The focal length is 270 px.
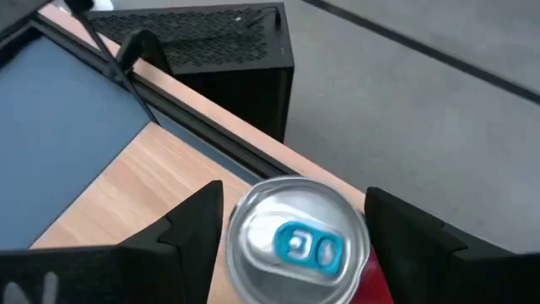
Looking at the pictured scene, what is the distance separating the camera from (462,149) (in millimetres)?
1281

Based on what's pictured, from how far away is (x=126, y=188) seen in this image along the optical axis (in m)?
0.272

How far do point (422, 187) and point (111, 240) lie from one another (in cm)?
124.7

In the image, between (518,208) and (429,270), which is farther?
(518,208)

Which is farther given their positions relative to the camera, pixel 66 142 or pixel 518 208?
pixel 518 208

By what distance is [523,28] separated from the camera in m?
1.653

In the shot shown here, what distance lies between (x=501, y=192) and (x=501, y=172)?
9.7cm

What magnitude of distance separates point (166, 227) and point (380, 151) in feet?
4.335

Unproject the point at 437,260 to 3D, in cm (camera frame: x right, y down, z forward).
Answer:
(4.0, 2.6, 6.6)

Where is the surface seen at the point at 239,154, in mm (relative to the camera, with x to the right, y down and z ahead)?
(-36, 1, 303)

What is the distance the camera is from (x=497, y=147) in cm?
128.5

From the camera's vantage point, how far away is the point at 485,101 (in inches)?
55.33

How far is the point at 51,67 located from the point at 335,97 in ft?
4.041

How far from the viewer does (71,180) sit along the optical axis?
31.1cm

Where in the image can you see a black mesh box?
(211,42)

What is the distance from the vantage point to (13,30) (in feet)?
1.185

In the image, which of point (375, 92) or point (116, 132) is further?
point (375, 92)

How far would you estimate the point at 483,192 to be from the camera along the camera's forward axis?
1186 millimetres
